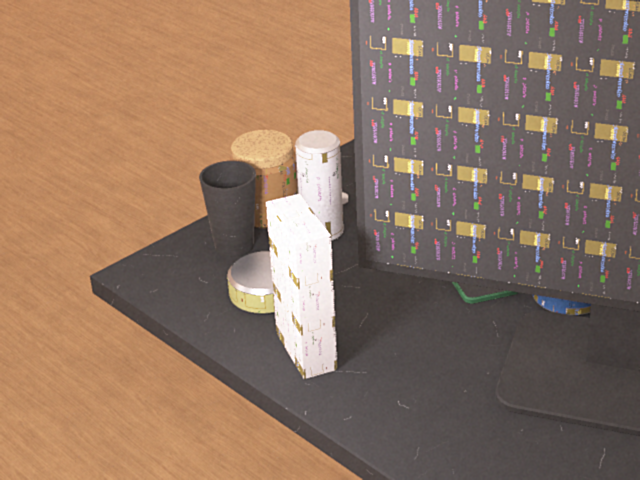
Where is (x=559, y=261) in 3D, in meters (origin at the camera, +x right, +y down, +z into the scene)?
(0.241, 0.022, 1.286)

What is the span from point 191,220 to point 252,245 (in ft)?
4.83

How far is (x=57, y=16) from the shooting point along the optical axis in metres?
4.08

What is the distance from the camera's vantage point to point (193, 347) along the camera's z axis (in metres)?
1.43

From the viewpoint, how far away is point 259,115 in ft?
11.34

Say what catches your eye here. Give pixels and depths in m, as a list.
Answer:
- cup [230, 205]: 1.517 m
- box [302, 285]: 1.302 m

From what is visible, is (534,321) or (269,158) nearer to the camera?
(534,321)

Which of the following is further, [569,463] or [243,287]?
[243,287]

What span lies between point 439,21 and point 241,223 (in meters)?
0.45

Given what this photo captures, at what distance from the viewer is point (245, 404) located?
247.3 centimetres

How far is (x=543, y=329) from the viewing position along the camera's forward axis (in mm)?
1405

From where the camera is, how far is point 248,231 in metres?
1.55

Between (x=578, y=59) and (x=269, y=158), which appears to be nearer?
(x=578, y=59)

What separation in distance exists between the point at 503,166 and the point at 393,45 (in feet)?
0.53

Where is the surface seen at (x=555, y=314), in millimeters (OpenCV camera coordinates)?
(263, 83, 1427)

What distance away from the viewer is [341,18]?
3964 millimetres

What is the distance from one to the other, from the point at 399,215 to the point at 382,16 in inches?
8.67

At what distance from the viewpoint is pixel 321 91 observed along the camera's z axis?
3558mm
